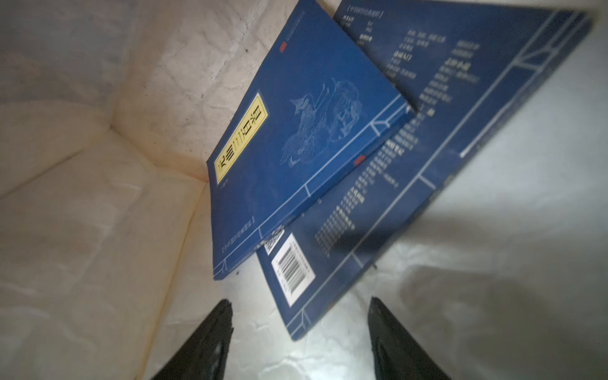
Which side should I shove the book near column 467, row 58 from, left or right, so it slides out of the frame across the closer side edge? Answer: left
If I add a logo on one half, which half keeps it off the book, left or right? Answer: left
